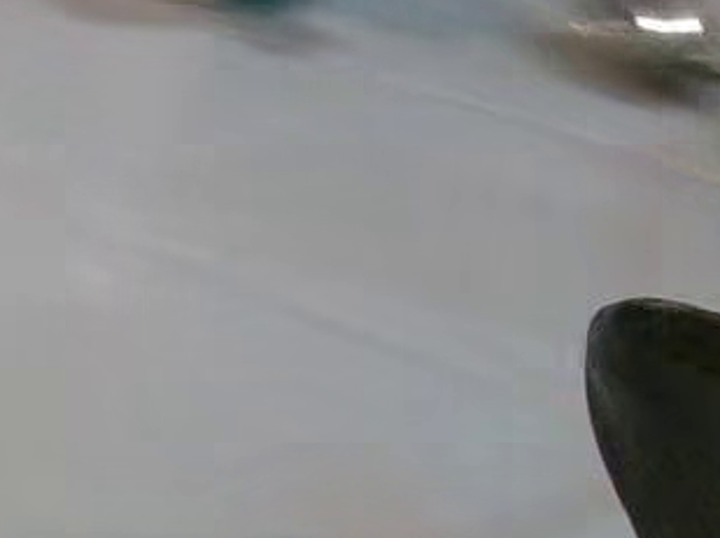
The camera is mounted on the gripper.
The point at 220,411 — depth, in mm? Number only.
171
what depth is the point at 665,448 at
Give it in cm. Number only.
9.1
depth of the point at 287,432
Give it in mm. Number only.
170
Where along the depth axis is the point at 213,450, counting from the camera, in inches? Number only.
6.4
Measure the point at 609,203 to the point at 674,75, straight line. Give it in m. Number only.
0.087
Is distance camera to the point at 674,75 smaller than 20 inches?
yes
